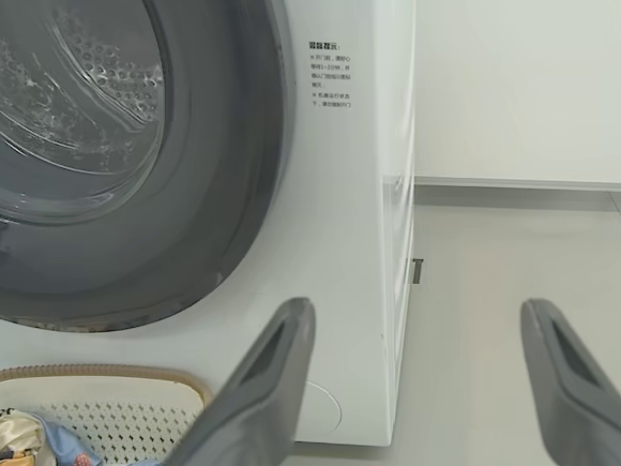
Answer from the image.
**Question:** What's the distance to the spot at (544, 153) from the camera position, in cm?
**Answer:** Around 99.0 centimeters

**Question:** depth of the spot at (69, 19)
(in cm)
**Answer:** Around 46.0 centimeters

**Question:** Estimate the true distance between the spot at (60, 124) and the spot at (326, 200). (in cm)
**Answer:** Around 24.4 centimeters

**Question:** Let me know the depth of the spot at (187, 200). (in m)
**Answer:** Around 0.424 meters

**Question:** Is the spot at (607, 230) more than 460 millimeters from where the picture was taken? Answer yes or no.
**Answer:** Yes

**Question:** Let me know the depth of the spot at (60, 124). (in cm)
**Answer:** Around 50.3 centimeters

